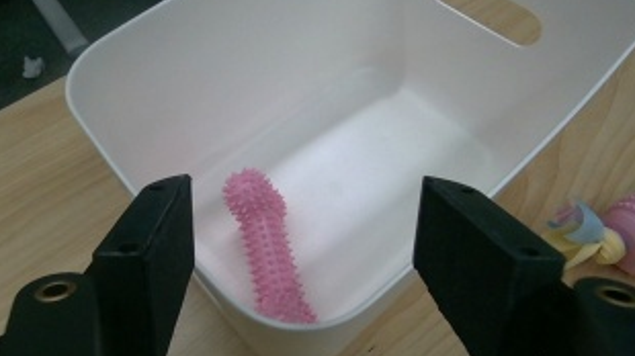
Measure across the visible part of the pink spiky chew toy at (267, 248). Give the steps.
Actual size ~ 2.7 cm
Edge pixels: (247, 255), (288, 243)
Size in the image = sqrt((288 - 247)**2 + (255 - 243)**2) = 43 px
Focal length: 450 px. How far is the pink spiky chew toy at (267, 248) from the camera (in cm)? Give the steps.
Distance from the camera = focal length * actual size / size in the image = 450 * 2.7 / 43 = 28.3 cm
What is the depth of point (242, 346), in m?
0.286
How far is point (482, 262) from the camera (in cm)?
7.8
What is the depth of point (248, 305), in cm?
29.5
